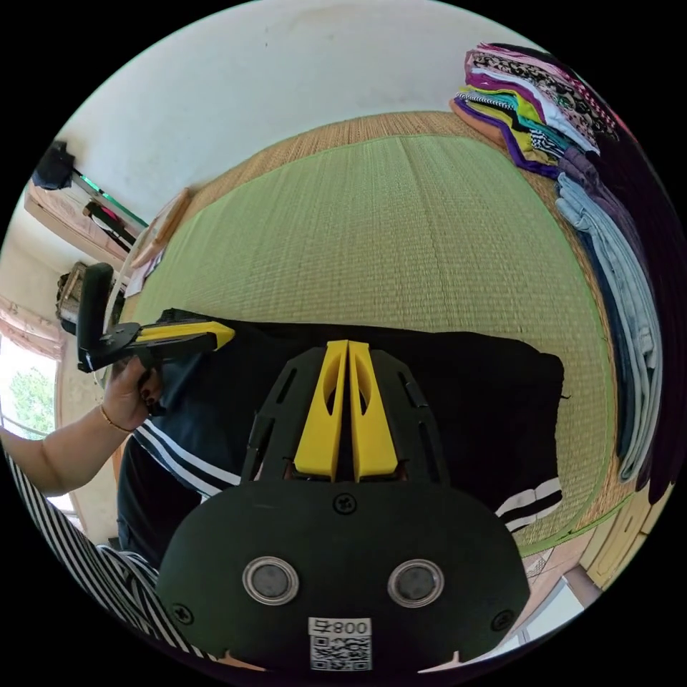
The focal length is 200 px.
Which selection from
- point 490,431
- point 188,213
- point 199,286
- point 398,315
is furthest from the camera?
point 188,213

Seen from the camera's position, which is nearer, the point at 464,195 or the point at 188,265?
the point at 464,195

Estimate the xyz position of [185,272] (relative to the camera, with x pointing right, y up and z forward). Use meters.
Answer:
(-0.542, 0.259, 0.519)

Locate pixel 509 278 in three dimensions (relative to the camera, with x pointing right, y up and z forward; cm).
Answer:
(24.0, 10.5, 22.7)

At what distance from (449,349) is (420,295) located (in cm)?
8.4

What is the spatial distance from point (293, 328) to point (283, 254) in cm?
18.0

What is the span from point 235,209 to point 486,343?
77.5 cm

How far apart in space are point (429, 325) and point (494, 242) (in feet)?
0.63

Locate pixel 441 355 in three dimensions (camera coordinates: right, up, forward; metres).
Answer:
(0.119, -0.008, 0.236)

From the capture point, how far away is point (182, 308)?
1.511 feet

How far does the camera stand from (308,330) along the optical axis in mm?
299

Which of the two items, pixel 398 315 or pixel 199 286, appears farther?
pixel 199 286

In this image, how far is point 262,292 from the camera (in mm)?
361

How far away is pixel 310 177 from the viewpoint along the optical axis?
431 mm

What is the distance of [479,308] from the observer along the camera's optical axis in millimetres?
232

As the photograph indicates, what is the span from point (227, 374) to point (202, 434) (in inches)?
4.91

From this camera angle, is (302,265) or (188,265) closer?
(302,265)

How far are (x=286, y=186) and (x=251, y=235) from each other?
0.20m

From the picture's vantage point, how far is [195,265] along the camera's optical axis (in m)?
0.51

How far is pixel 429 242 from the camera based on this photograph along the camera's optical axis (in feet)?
0.91

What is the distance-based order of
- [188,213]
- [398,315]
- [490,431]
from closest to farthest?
[490,431], [398,315], [188,213]

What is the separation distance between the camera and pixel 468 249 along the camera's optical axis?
0.26 m

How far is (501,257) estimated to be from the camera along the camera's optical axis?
23.7 centimetres
